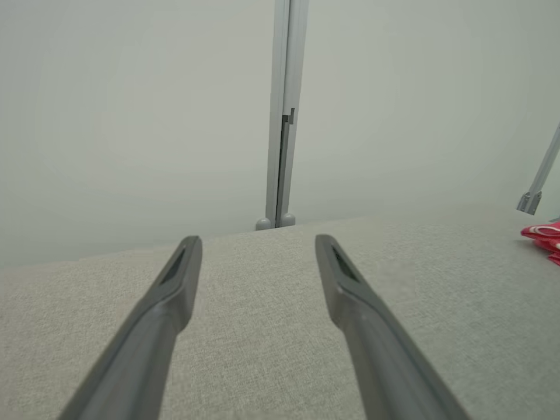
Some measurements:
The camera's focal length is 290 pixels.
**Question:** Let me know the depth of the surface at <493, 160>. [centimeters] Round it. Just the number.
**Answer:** 98

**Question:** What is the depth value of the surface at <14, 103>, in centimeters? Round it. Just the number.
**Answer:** 45

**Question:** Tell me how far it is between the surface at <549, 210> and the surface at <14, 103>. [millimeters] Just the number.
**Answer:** 1732

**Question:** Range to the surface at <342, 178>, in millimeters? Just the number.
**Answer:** 779

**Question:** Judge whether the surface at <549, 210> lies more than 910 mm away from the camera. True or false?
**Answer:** True.

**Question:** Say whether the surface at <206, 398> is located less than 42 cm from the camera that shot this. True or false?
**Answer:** True.

